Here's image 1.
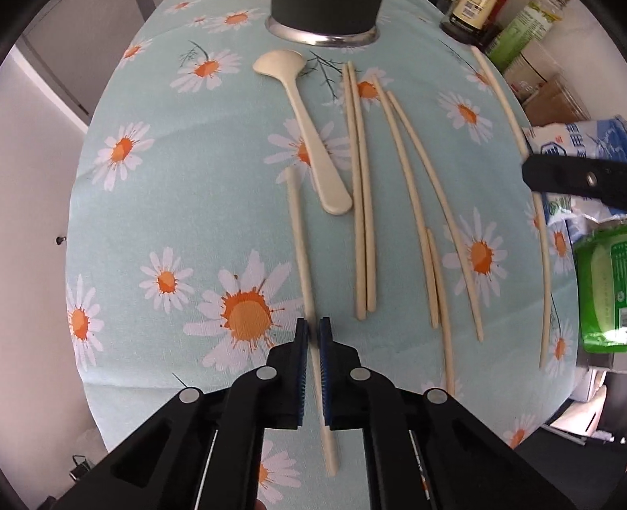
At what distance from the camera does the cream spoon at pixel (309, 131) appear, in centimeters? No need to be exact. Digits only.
14

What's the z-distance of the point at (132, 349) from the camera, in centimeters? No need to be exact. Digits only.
12

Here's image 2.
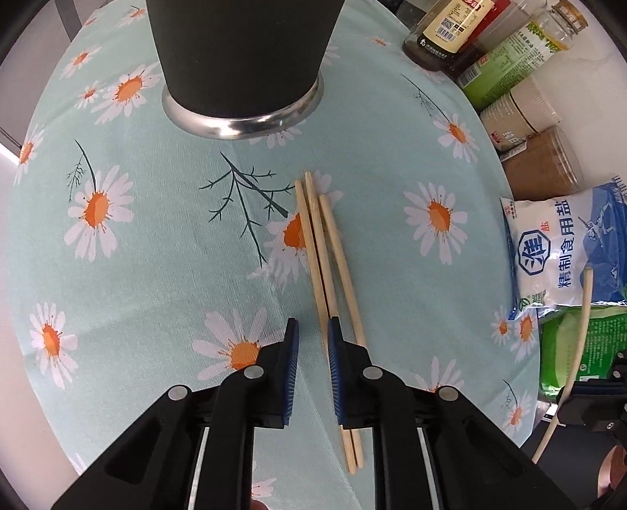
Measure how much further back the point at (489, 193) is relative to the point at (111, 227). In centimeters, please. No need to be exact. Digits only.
7

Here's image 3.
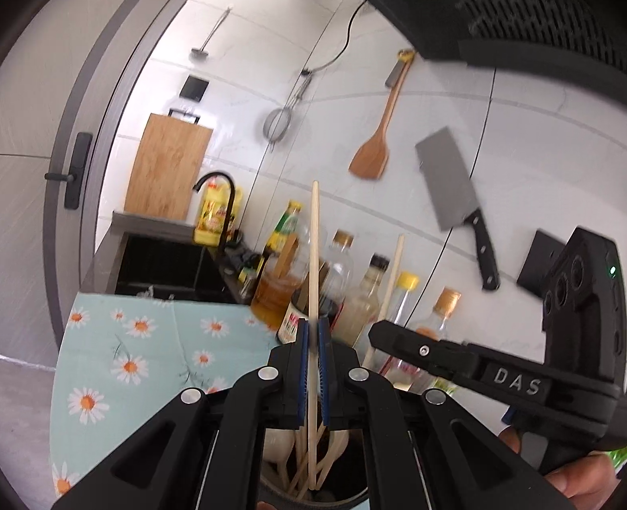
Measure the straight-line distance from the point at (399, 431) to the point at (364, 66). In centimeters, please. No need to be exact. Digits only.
80

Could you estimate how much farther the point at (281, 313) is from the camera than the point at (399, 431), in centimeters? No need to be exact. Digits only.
48

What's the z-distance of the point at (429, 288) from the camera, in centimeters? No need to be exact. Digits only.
38

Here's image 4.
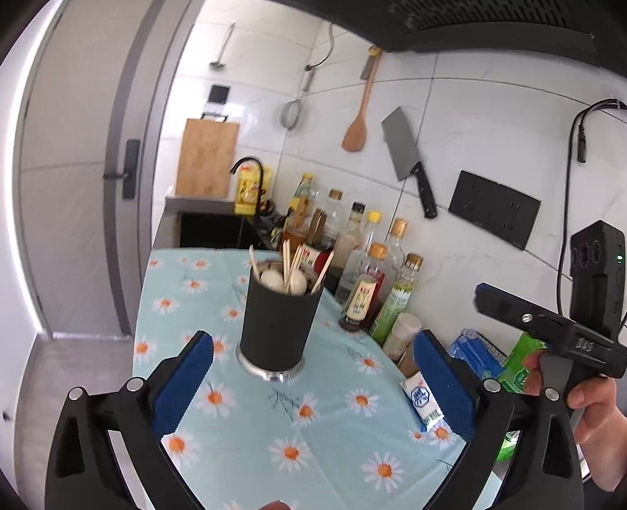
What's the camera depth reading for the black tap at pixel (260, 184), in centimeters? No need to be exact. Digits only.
103

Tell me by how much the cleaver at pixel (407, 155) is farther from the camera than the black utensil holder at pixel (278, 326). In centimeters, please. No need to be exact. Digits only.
18

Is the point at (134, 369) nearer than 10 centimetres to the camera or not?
No.

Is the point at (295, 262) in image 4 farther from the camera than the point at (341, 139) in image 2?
Yes.

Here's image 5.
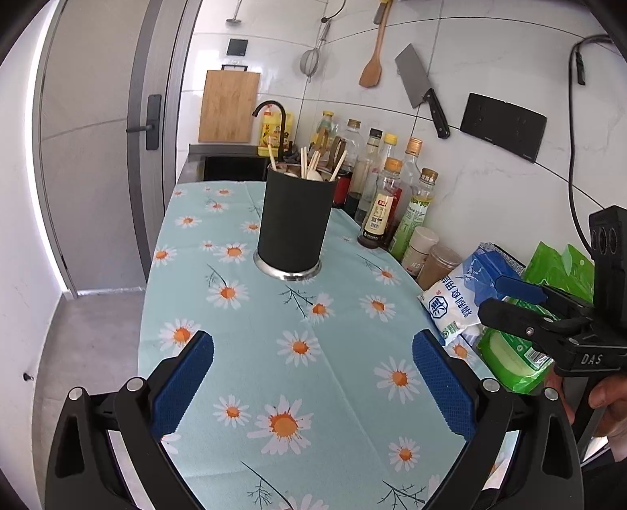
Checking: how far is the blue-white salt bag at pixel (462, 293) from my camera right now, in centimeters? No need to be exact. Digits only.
35

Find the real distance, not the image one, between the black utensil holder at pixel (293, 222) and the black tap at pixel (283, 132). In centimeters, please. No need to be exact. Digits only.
83

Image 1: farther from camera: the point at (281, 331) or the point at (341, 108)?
point at (341, 108)

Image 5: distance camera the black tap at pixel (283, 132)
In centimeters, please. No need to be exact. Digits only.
100

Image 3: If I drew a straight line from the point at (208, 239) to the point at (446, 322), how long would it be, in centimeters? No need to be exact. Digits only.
81

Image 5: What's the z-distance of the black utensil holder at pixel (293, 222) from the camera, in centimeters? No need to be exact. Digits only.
35

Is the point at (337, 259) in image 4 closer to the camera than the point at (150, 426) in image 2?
No.

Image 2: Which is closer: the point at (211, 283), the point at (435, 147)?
point at (211, 283)

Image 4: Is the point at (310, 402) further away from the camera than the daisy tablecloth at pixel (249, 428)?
Yes.

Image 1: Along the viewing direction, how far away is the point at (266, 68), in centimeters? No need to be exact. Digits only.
14

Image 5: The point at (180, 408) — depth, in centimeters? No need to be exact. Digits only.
7

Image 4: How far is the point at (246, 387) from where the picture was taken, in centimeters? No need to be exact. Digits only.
33

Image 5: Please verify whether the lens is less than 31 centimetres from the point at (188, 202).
No.

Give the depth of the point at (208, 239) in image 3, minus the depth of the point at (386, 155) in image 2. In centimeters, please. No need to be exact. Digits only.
71

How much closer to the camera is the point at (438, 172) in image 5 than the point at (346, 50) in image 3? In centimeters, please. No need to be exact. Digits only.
18

